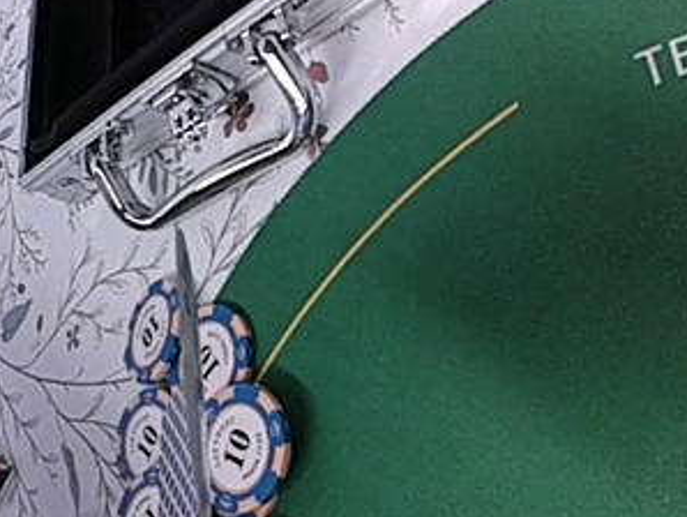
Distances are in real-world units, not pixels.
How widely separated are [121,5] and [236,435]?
20.8 centimetres

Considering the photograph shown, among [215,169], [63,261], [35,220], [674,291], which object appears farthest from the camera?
[35,220]

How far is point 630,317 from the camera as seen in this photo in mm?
178

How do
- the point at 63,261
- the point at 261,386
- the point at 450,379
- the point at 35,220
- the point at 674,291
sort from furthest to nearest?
the point at 35,220 > the point at 63,261 > the point at 261,386 > the point at 450,379 > the point at 674,291

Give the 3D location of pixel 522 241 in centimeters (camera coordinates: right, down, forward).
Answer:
(4.7, -0.4, 20.1)

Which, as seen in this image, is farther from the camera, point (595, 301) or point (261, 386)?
point (261, 386)

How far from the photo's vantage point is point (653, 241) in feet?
0.586

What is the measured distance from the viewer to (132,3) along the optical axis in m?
0.330

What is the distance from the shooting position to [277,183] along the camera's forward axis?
0.268m

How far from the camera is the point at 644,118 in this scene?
0.612 feet

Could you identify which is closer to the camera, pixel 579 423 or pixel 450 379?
pixel 579 423

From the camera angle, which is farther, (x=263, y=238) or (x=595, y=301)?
(x=263, y=238)

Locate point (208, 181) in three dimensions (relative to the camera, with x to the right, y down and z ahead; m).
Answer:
(-0.049, -0.028, 0.281)

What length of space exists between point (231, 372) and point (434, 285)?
0.077m

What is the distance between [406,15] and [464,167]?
0.201ft

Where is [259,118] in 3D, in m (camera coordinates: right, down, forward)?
(-0.030, -0.051, 0.281)

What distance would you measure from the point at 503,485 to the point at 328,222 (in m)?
0.099

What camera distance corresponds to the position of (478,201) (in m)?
0.213

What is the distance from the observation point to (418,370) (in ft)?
0.698

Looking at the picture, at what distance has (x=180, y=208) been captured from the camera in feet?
0.954

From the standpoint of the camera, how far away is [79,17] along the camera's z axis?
1.208 feet

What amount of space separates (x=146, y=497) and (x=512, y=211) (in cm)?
14.9

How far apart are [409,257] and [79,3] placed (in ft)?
0.822
